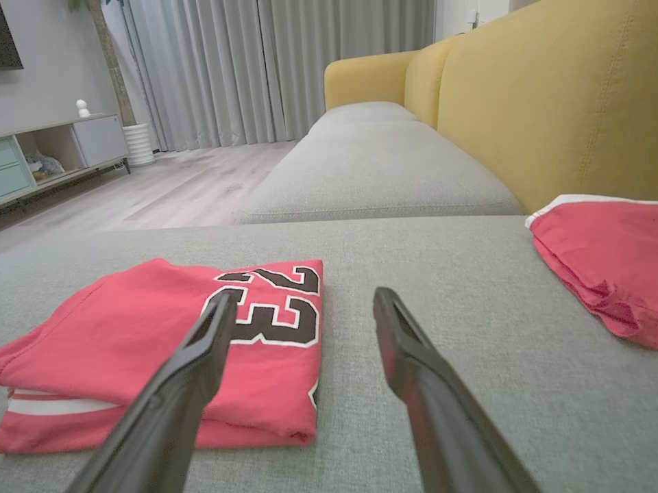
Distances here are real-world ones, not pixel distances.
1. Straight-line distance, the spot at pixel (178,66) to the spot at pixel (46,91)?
About 4.6 ft, straight-line.
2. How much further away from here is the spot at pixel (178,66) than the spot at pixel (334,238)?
About 10.2 ft further away.
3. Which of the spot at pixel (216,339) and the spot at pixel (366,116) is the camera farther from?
the spot at pixel (366,116)
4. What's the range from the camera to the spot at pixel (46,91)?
It's roughly 7.9 ft from the lens.
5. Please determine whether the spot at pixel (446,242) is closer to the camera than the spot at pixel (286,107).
Yes.
